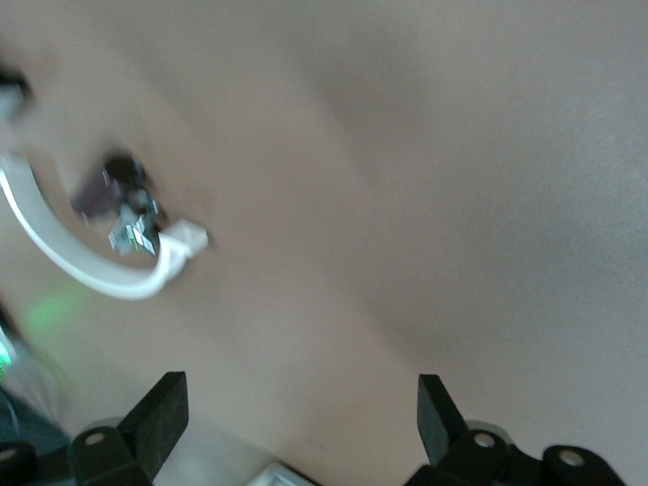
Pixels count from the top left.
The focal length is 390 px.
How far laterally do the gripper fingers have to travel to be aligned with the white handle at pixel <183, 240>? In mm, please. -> Left by 98 millimetres
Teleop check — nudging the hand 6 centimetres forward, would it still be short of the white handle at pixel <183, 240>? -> Yes
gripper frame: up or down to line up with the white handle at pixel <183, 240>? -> Up
